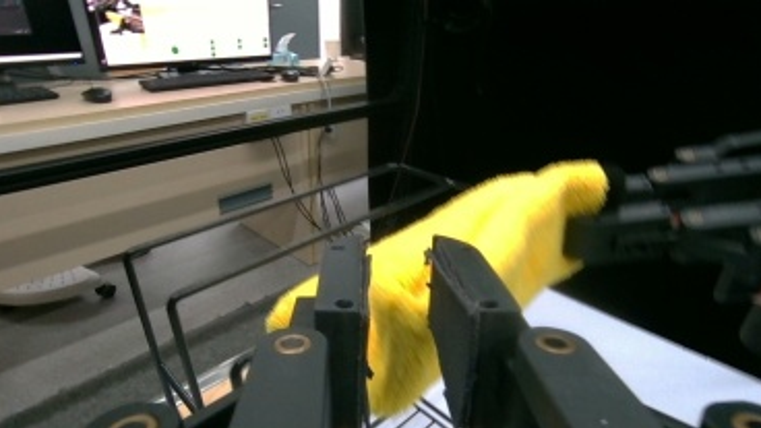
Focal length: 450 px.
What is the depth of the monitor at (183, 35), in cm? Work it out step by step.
True size ~ 58.6 cm
Edges: (94, 35), (269, 35)
Apparent size = 269 - 94 = 175 px
Depth = focal length * true size / apparent size = 450 * 58.6 / 175 = 150.7 cm
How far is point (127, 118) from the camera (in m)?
1.17
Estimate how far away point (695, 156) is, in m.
0.20
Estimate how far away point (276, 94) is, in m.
1.45
